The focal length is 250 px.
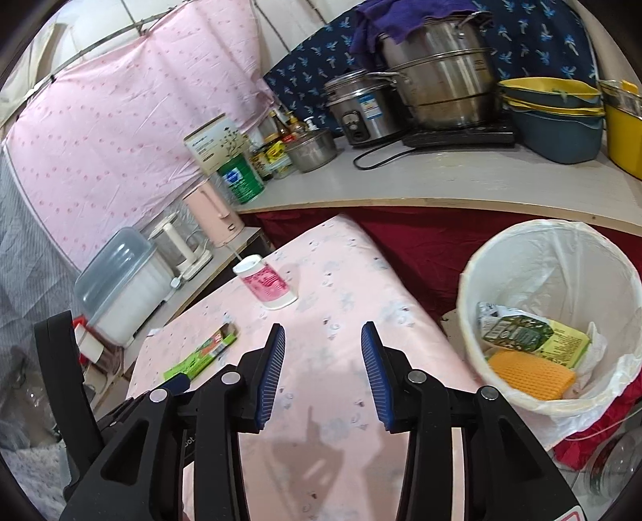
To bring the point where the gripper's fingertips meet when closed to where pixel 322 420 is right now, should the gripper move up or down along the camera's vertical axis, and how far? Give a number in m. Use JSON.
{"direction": "down", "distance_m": 0.114}

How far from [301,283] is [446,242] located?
1.164 ft

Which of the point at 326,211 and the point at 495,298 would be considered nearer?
the point at 495,298

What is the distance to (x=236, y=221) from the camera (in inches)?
35.02

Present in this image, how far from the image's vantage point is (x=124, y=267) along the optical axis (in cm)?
65.8

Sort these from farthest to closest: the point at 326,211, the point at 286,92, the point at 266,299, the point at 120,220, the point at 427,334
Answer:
the point at 286,92 → the point at 120,220 → the point at 326,211 → the point at 266,299 → the point at 427,334

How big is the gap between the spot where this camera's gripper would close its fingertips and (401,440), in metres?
0.131

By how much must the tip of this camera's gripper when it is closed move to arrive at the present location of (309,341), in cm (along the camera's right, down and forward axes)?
(-1.8, 5.5, 17.8)

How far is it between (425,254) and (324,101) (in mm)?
886

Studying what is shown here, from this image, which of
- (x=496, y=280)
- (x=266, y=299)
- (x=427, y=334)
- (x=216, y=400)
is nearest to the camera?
(x=216, y=400)

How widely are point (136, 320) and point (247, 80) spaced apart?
117.7 centimetres

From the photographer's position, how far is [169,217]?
76.2 cm

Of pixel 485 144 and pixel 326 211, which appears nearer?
pixel 485 144

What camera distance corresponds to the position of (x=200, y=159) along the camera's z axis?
0.794 m

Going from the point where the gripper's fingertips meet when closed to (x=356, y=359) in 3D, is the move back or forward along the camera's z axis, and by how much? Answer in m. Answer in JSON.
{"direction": "forward", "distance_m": 0.124}

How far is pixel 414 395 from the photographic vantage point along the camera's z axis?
0.231 feet

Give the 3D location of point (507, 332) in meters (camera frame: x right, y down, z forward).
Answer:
(0.220, 0.075, 0.229)

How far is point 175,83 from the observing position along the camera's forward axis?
73.9 centimetres

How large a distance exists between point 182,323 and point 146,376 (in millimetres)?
170

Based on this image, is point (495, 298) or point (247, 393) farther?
point (495, 298)

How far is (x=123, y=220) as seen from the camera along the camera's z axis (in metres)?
0.750

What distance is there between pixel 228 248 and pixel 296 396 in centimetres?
68.1

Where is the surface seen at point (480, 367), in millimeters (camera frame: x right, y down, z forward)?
(132, 83, 167)

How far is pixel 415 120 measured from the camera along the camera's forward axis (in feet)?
1.675

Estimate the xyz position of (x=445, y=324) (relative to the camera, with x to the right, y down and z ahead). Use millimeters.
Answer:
(265, 118, 483)

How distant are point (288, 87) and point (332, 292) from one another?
3.801 feet

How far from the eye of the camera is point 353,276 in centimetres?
35.4
